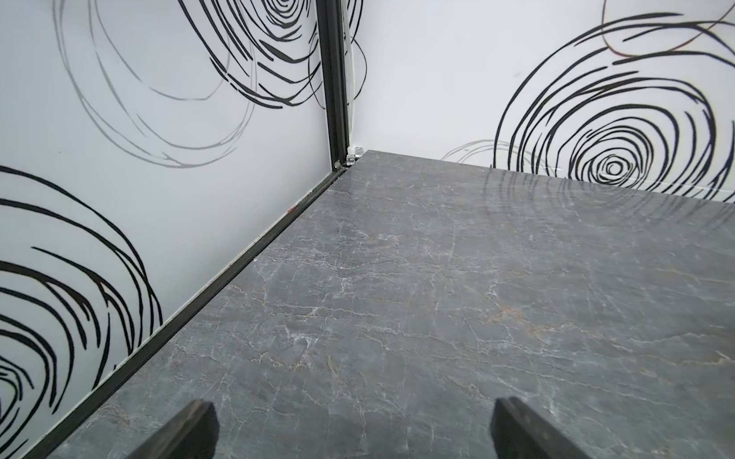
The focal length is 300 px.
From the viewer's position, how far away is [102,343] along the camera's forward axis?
265 mm

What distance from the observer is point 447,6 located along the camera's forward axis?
45.0 centimetres

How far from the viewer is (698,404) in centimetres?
20.9

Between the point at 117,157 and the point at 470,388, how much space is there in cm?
34.2

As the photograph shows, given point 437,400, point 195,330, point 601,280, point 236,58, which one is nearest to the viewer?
point 437,400

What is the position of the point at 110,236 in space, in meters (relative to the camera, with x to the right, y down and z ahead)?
(-0.234, 0.006, 0.259)

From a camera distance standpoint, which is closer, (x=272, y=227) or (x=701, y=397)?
(x=701, y=397)

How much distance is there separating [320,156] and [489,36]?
0.315m

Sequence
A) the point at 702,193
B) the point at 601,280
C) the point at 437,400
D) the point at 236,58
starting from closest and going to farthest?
the point at 437,400 < the point at 601,280 < the point at 236,58 < the point at 702,193

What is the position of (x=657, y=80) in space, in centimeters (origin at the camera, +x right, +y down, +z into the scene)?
(36.5, -17.5, 40.3)

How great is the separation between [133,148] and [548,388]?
39.1 cm

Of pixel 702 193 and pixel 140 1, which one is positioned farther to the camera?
pixel 702 193

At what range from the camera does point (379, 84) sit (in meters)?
0.535

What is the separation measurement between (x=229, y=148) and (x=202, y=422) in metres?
0.341

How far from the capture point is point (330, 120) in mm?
556

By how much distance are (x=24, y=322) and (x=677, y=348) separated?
0.509 meters

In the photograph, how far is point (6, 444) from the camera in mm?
212

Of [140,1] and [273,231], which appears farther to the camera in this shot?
[273,231]

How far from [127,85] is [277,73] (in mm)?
202

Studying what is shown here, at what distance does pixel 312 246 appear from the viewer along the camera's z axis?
347 mm

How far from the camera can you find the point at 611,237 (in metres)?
0.353

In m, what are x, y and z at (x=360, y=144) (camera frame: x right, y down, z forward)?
(-0.015, -0.156, 0.599)

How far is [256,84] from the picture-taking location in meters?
0.386
